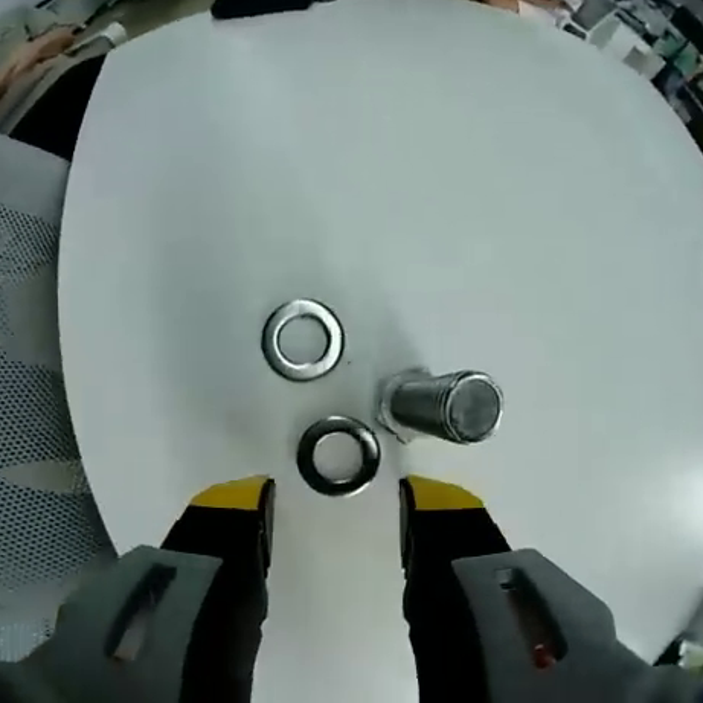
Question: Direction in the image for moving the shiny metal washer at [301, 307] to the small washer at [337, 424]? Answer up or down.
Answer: Down.

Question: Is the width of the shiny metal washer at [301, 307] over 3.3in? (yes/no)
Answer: No.

